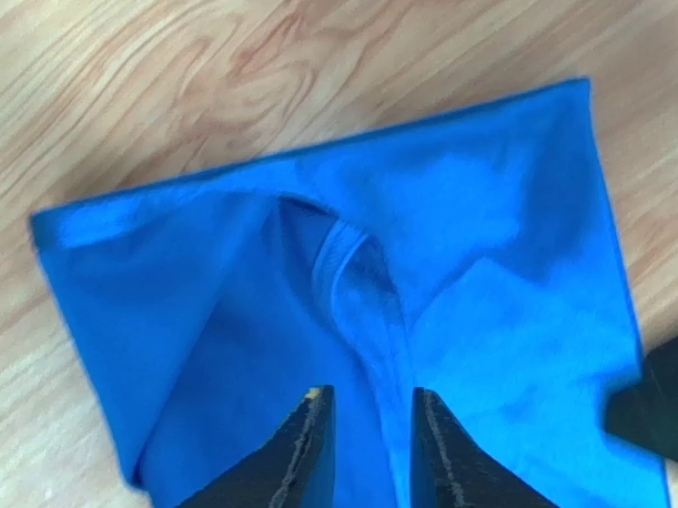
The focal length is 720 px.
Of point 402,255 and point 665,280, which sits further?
point 665,280

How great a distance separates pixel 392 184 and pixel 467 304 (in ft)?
0.14

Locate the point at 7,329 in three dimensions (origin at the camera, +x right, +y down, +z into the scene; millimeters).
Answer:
(-90, 21, 198)

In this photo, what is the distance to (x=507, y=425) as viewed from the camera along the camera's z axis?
0.22 metres

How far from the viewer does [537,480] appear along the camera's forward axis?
22.6 centimetres

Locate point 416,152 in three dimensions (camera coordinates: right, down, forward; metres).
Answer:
(0.022, -0.029, 0.209)

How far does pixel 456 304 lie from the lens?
0.709 feet

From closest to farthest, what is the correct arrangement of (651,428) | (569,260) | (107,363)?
(651,428), (107,363), (569,260)

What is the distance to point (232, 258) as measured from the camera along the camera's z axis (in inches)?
7.89

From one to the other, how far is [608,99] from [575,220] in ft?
0.13

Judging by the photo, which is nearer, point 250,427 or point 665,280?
point 250,427

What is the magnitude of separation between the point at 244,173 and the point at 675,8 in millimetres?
143

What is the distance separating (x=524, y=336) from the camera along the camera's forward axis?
0.22m

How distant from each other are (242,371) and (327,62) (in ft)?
0.30

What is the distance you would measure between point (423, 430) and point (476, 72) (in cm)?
13.1

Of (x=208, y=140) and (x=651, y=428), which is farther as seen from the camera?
(x=208, y=140)

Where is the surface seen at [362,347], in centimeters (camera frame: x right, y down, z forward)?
(0.7, 2.8, 20.9)

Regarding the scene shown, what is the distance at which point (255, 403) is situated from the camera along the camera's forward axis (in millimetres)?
207

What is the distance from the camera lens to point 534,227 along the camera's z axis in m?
0.22

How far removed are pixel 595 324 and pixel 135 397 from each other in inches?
5.53

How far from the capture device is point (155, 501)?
0.669 ft

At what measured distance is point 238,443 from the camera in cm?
20.7

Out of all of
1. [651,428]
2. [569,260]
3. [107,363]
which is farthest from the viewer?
[569,260]
